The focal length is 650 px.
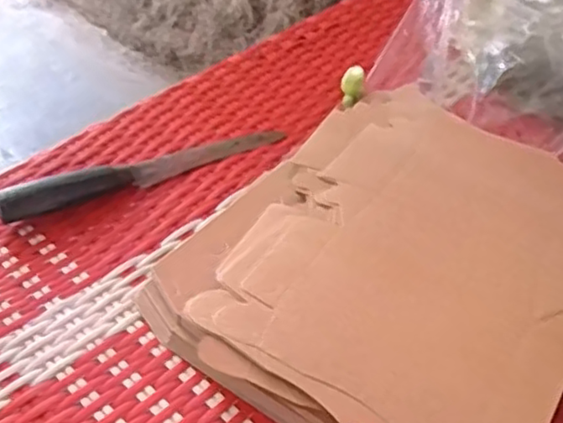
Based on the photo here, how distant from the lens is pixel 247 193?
1.673ft

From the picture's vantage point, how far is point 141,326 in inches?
16.93

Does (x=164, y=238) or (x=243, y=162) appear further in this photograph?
(x=243, y=162)

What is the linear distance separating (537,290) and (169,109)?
348 millimetres

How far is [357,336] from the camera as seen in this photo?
1.332 feet

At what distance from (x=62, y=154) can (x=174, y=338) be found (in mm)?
216

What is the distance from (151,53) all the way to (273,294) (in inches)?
68.73

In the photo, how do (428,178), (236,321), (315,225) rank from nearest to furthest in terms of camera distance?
(236,321) → (315,225) → (428,178)

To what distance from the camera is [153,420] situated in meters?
0.381

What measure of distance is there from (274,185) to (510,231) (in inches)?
6.94

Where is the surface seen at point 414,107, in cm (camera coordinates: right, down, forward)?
(11.6, -8.9, 60.8)

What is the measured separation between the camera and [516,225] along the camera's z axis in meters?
0.498

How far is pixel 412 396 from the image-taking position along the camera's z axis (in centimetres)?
38.0

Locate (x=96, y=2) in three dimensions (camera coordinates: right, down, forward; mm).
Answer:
(-594, -655, 2106)

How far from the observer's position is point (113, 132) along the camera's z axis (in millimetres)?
570

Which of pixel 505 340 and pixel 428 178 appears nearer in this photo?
pixel 505 340

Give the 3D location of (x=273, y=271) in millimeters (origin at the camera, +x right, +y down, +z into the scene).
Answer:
(-7, 41, 434)

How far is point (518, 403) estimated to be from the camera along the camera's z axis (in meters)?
0.381

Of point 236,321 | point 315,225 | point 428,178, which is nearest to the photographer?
point 236,321

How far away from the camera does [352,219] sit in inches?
18.83

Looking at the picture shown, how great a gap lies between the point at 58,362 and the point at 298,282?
6.51 inches

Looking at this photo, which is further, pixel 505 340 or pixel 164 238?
pixel 164 238

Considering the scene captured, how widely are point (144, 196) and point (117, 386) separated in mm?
171
